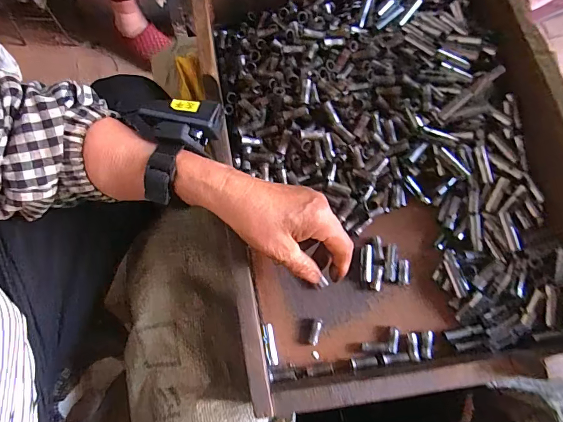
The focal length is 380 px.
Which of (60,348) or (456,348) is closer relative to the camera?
(456,348)

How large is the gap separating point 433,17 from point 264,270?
33.6 centimetres

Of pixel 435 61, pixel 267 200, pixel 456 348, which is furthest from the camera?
pixel 435 61

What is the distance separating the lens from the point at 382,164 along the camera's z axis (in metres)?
0.410

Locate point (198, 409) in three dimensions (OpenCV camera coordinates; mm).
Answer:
(-79, 188, 351)

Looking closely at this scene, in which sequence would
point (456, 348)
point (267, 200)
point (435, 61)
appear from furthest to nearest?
point (435, 61) → point (456, 348) → point (267, 200)

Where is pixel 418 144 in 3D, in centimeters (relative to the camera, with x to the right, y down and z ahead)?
(14.2, -7.0, 40.7)

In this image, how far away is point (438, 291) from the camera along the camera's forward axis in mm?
398

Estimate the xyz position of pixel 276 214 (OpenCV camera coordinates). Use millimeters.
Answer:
(-5, 3, 305)

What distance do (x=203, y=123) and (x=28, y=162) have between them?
0.146 meters

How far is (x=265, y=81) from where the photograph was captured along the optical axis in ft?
1.323

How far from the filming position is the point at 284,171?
405 mm

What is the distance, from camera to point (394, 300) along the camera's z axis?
15.52 inches

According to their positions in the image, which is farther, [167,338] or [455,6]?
[455,6]

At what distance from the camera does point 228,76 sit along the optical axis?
428 millimetres

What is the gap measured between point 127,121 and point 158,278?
0.164 metres

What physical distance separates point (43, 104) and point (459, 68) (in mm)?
406

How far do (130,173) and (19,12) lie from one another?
983 mm

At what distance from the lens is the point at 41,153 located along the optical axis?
29.8cm

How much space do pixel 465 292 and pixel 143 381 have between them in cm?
33.7

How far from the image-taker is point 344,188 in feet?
1.303

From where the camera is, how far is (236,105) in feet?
1.341

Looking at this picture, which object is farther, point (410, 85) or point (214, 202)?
point (410, 85)
